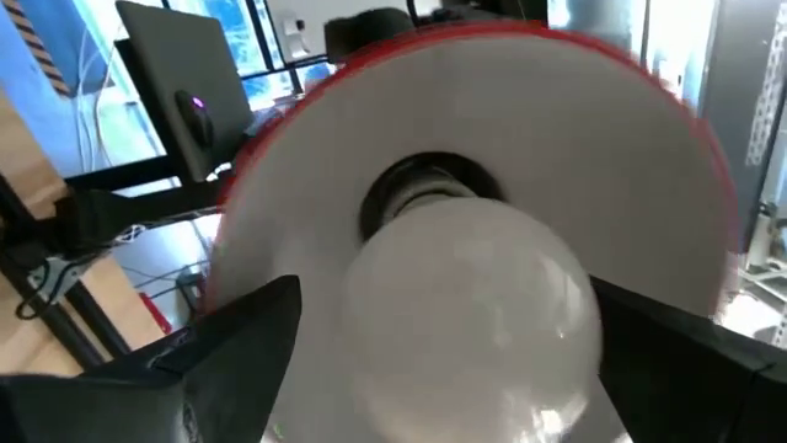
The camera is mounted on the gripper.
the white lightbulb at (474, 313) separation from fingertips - 3.8 centimeters
